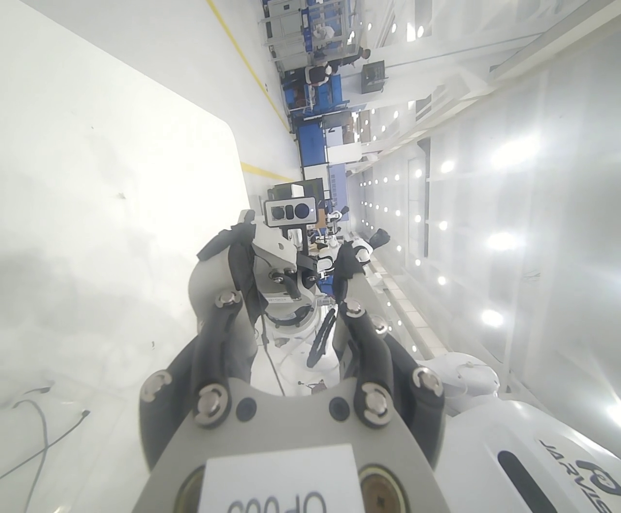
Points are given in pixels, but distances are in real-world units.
Distance of point <517, 343> relative to point <87, 507>? Roughly is fine. Write numbers in words.
Answer: Eighteen feet.
How far from the camera would you say point <517, 343> is? Roughly is fine. Write numbers in words.
Answer: Twelve feet.
Point <362, 62> or point <418, 221>: which one is farther away from the camera?
Answer: Point <418, 221>.
How far does the camera sit from point <253, 88>? Roughly is fine. Write numbers in words.
Answer: Ten feet.
